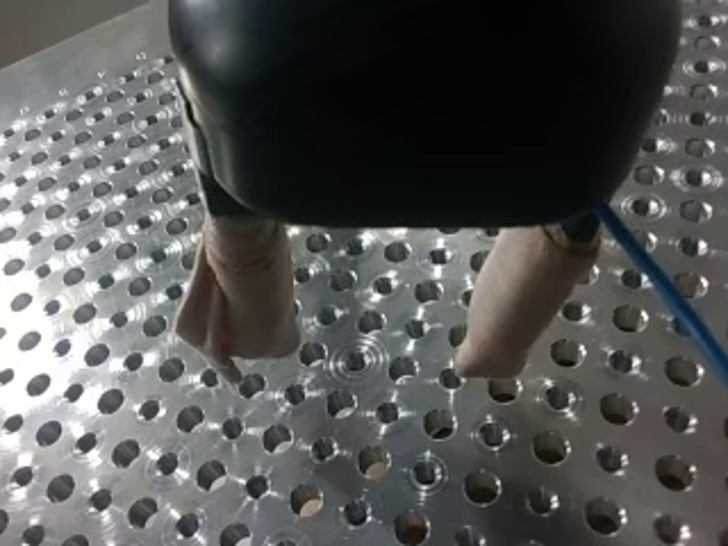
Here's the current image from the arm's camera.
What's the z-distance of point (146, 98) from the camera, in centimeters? 30.8
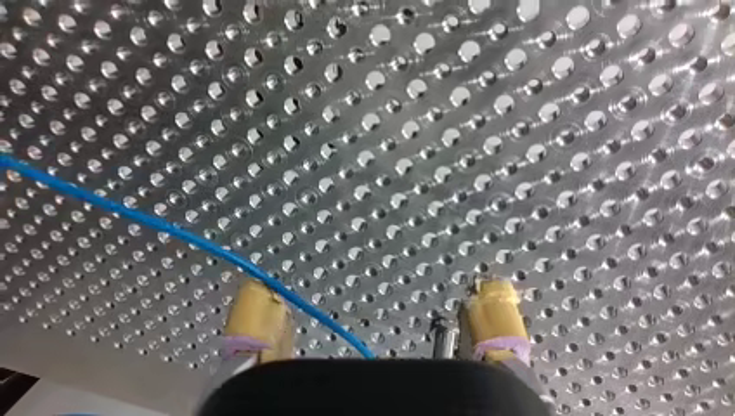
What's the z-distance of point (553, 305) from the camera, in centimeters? 28.4
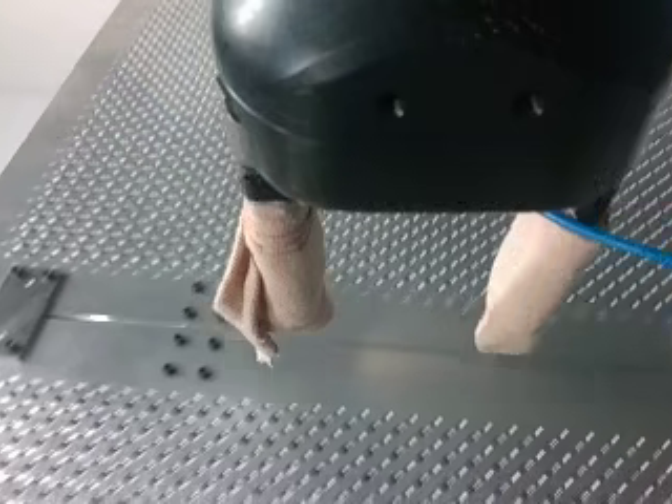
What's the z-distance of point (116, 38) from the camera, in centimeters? 90.3
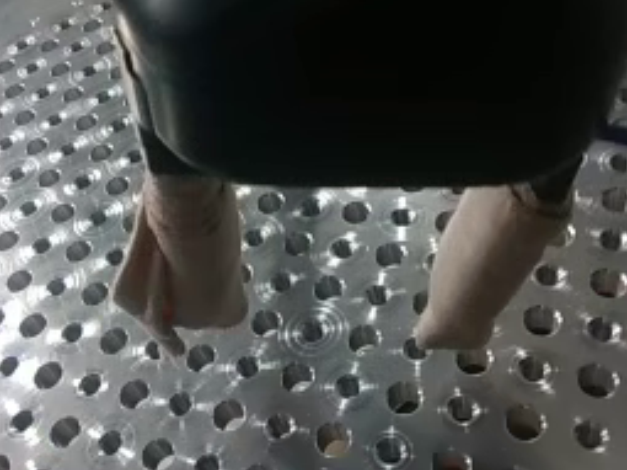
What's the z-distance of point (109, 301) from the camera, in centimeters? 22.0
